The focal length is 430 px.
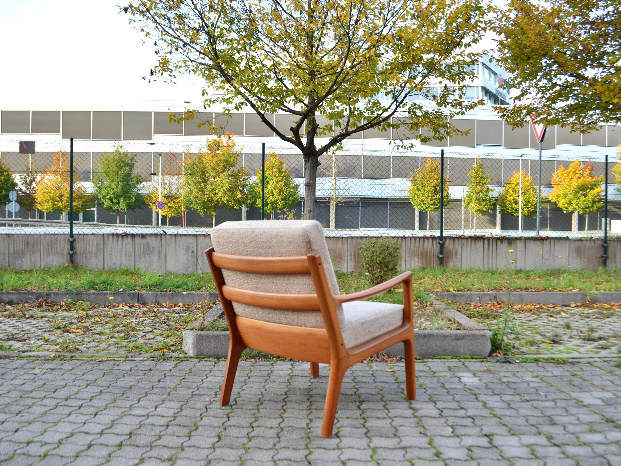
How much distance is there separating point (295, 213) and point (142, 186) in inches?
201

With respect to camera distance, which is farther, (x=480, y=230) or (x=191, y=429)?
(x=480, y=230)

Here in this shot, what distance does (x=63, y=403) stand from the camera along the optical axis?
290cm

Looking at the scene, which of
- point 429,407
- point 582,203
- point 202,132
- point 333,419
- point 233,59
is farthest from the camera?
point 202,132

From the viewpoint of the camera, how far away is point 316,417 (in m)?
2.70

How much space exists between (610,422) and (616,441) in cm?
26

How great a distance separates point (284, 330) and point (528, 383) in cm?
199

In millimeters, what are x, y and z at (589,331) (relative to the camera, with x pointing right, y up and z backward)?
(3060, -1084, -4709)

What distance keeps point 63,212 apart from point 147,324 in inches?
199

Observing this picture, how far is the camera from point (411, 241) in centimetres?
861

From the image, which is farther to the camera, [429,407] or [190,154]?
[190,154]

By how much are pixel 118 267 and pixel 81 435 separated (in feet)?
20.9

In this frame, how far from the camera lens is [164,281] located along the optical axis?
702 centimetres

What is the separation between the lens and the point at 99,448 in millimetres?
2289

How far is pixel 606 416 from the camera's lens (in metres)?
2.62

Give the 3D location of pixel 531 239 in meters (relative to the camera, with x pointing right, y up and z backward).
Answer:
(4.50, -0.12, -8.77)

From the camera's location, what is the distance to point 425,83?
23.2ft

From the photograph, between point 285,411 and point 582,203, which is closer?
point 285,411

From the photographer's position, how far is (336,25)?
20.7ft

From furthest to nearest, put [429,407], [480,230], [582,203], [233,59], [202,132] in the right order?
[202,132] > [582,203] > [480,230] > [233,59] > [429,407]

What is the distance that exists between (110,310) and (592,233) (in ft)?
31.5

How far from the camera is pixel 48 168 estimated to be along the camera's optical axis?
896 cm

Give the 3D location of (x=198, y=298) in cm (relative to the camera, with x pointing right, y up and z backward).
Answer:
(-165, -98, -648)
